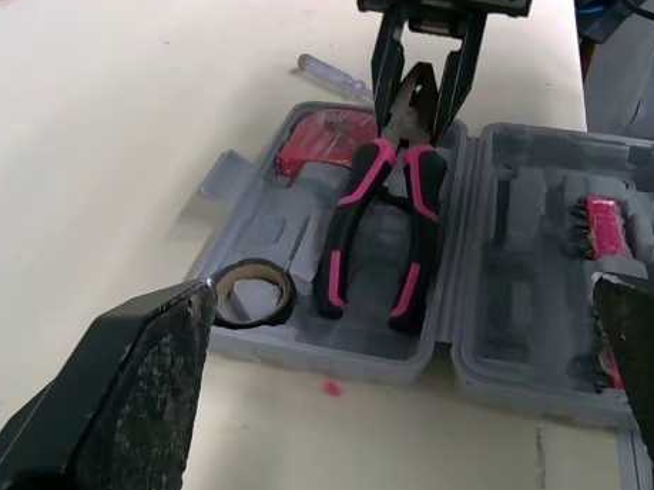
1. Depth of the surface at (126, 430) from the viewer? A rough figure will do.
about 7 centimetres
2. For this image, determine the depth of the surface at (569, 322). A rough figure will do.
about 26 centimetres
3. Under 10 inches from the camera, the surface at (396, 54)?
no
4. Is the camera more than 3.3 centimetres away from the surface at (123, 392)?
yes
